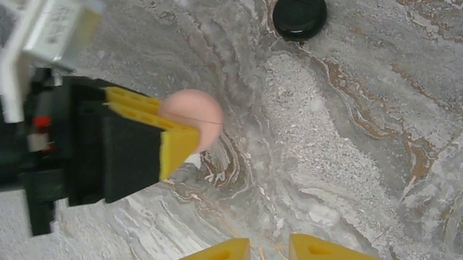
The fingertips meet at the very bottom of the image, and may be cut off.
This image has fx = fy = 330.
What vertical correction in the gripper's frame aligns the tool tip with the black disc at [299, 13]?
up: 40 mm
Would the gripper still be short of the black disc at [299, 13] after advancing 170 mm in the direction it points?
yes
